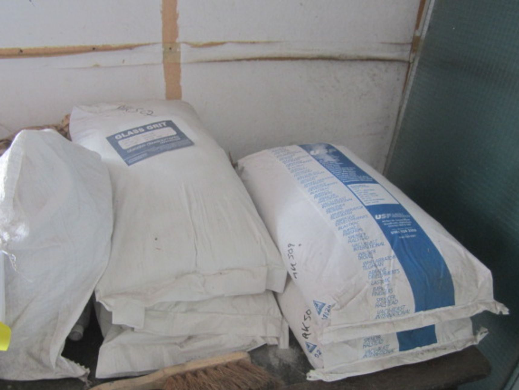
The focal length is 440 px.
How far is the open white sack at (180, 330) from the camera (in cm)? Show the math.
Endpoints: (102, 341), (288, 329)
Real size ≈ 31.2 cm
Size in the image = √((288 − 102)² + (341 − 329)²) = 186 px
Depth = focal length × real size / size in the image = 440 × 31.2 / 186 = 73.8 cm
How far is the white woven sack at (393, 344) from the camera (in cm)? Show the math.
Endpoints: (277, 295), (482, 339)
Real size ≈ 34.8 cm
Size in the image = √((482 − 277)² + (339 − 295)²) = 210 px
Depth = focal length × real size / size in the image = 440 × 34.8 / 210 = 72.9 cm
